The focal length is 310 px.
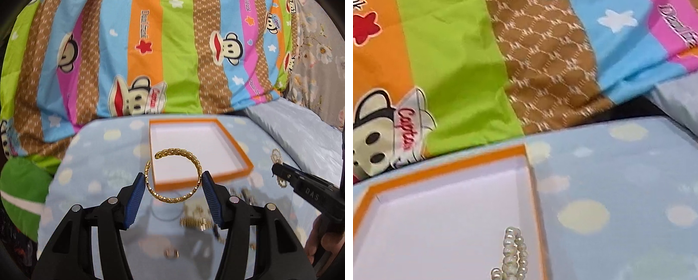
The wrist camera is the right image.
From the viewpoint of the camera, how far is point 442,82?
0.480m

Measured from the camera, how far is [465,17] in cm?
48.8

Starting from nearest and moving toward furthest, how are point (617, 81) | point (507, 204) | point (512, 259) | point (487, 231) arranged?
point (512, 259), point (487, 231), point (507, 204), point (617, 81)

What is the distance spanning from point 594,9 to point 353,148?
46.7cm

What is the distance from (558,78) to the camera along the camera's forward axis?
46.1 centimetres

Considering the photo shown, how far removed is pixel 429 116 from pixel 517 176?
0.714 feet

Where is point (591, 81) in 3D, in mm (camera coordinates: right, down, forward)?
(97, -90, 453)

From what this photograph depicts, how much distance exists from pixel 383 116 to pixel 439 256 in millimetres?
307

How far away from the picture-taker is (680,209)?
25.4 cm

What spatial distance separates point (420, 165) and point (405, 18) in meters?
0.267

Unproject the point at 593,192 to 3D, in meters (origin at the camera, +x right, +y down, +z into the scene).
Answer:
(0.068, 0.051, 0.303)

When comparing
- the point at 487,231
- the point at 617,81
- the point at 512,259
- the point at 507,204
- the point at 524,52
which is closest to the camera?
the point at 512,259

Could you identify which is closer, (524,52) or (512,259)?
(512,259)

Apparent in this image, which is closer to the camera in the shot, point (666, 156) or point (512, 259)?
point (512, 259)

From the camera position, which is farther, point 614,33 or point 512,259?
point 614,33

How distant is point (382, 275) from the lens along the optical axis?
0.848 feet

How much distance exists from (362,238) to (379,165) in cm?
19.3

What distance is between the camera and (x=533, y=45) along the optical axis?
19.56 inches

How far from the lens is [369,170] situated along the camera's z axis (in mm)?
477

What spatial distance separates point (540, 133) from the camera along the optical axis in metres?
0.469

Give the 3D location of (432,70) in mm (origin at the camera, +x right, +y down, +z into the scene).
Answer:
(-145, -118, 481)

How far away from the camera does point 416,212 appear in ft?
1.113

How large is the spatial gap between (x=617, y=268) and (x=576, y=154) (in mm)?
181
